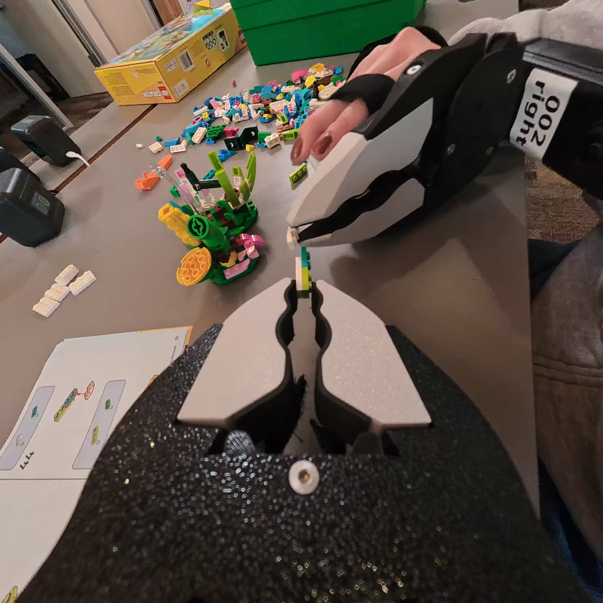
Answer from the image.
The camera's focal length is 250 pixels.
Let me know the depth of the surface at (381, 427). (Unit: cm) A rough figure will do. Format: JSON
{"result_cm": 6}
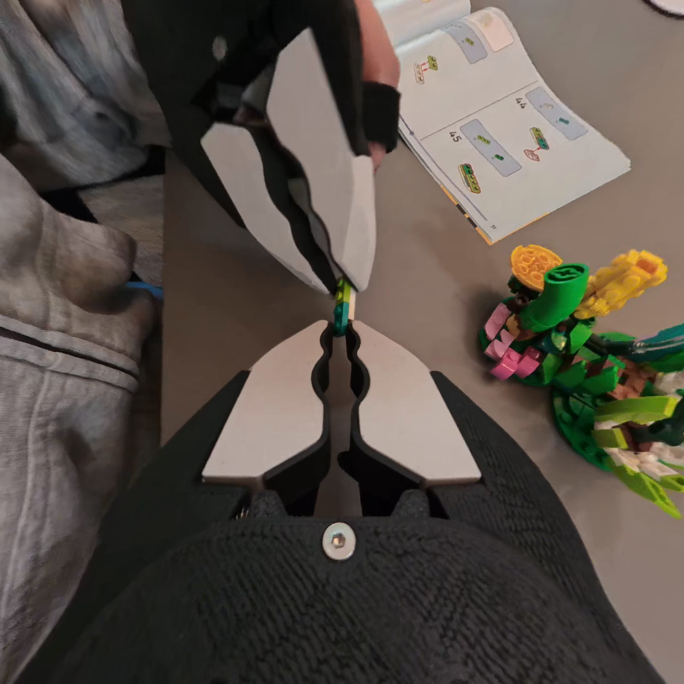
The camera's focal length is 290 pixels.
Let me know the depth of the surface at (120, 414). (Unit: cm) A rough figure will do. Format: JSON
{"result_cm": 16}
